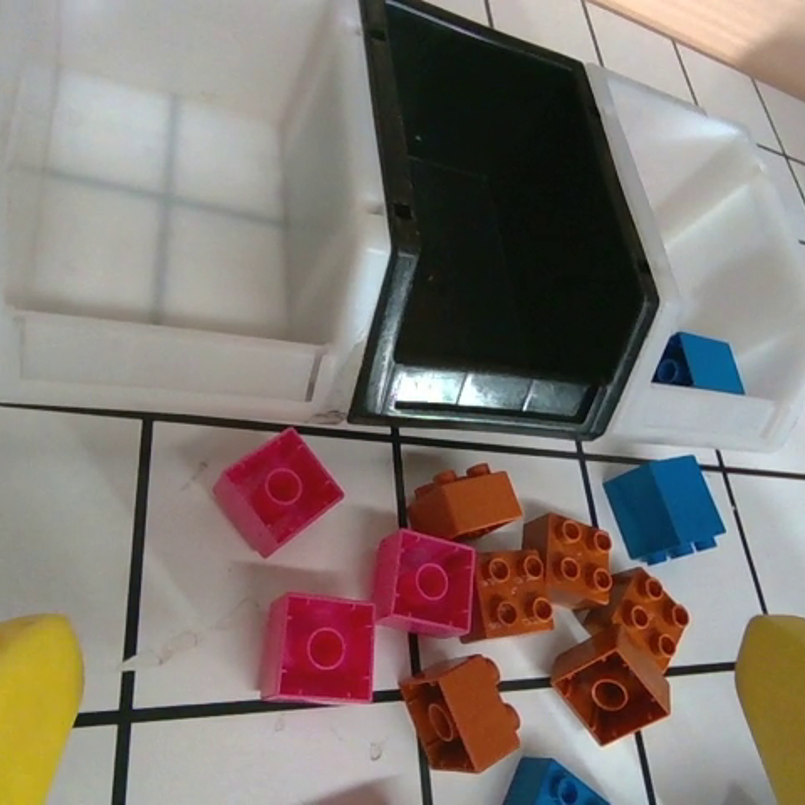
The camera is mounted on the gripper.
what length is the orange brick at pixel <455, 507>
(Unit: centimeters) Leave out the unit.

4.2

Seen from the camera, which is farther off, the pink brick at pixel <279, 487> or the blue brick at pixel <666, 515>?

blue brick

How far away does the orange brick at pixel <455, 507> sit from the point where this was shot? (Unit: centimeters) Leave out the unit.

24.4

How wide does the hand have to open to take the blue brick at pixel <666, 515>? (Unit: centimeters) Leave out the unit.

4.3

